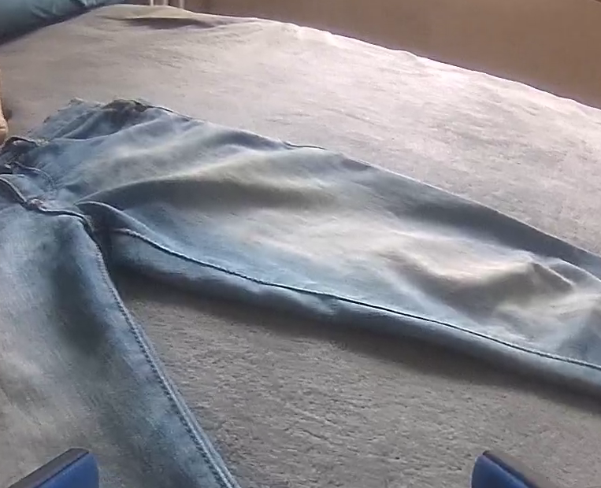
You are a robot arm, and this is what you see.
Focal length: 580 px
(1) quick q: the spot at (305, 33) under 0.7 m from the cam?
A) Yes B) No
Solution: B) No
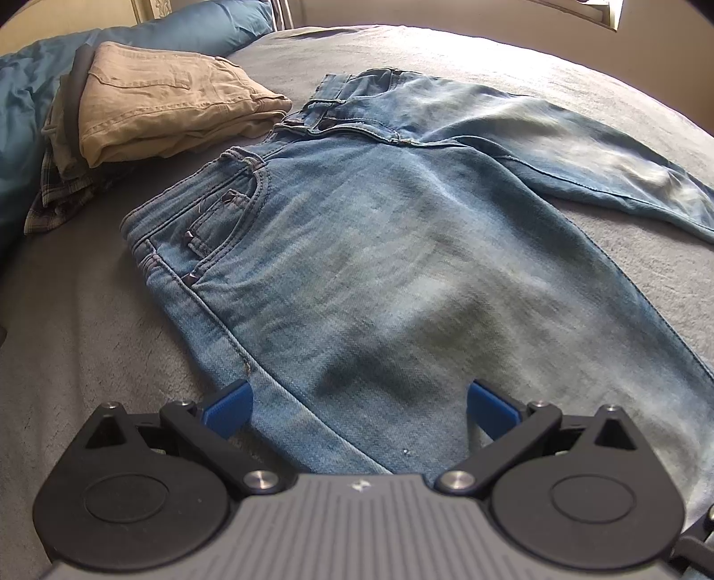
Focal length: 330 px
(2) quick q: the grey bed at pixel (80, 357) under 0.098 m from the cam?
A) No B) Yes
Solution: A) No
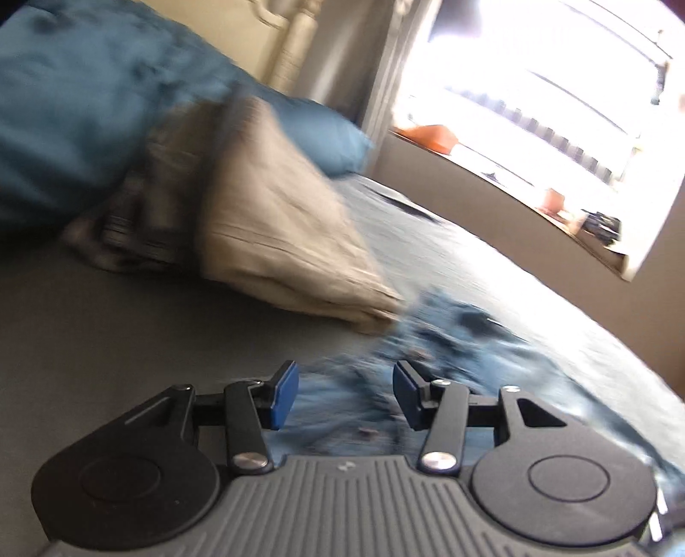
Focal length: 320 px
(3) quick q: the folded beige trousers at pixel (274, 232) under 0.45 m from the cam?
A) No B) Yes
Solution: B) Yes
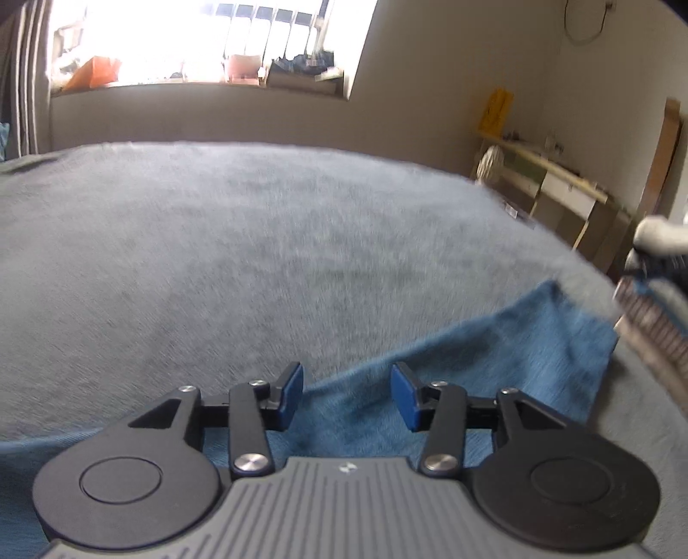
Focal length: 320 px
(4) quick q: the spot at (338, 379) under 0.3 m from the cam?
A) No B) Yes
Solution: B) Yes
